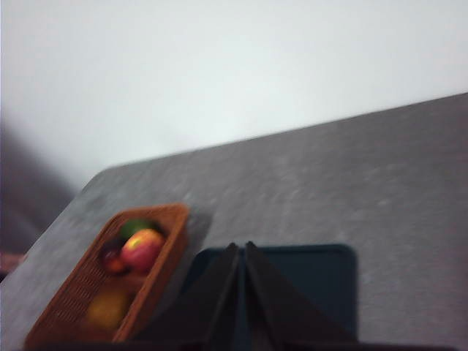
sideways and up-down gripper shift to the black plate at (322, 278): Right by 11 centimeters, down by 22 centimeters.
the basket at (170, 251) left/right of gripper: Left.
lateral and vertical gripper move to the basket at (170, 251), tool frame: Left by 11 centimeters, down by 24 centimeters.
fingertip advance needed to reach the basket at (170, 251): 35 centimeters.
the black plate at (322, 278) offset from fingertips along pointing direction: 26 centimeters.
